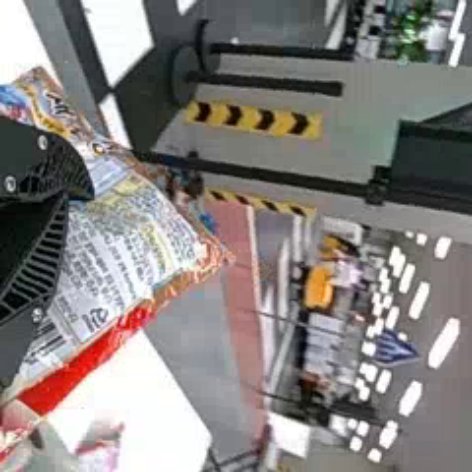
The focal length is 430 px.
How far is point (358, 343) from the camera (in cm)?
1194.1
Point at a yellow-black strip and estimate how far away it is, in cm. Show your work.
Pixel: (278, 122)
Endpoints: (185, 112), (322, 127)
Span in the image = √((322 - 185)² + (127 - 112)²) = 138 px
Real span ≈ 79.8 cm
Depth = focal length × real span / span in the image = 430 × 79.8 / 138 = 248.7 cm
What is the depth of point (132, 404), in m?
1.004
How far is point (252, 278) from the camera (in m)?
4.969
